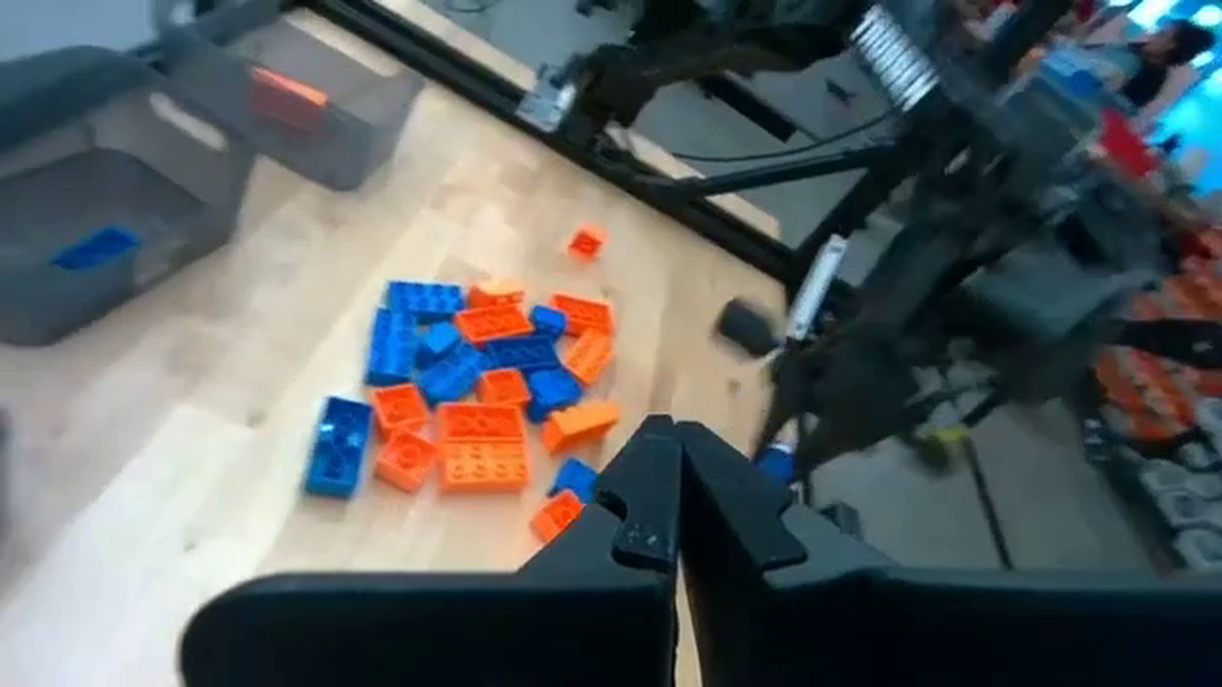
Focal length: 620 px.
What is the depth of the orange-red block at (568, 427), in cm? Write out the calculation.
Actual size ~ 7.1 cm
Opposite edges: (541, 437), (618, 411)
Size in the image = sqrt((618 - 541)**2 + (437 - 411)**2) = 81 px
Distance = focal length * actual size / size in the image = 620 * 7.1 / 81 = 54.3 cm
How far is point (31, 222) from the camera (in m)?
0.42
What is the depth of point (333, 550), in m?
0.39
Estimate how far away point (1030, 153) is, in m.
0.36
